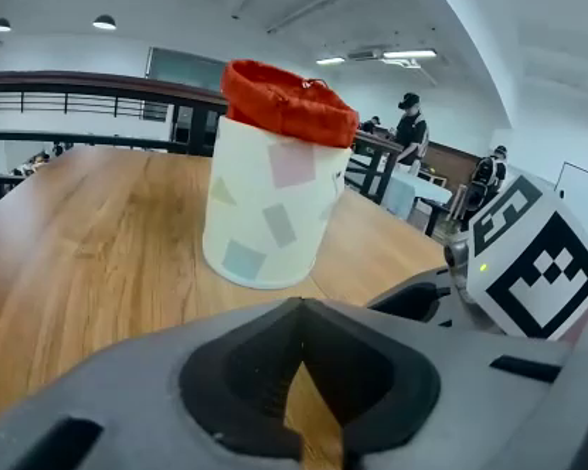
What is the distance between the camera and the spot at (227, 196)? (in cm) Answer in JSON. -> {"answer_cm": 23.2}
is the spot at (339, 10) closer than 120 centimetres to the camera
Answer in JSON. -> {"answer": false}
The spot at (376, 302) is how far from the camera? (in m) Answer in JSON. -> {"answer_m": 0.211}
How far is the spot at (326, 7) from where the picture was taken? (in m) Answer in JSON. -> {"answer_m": 2.690}
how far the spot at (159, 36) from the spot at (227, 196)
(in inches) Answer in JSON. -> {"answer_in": 276.9}
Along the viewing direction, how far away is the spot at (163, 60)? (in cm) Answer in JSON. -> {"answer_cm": 425.0}
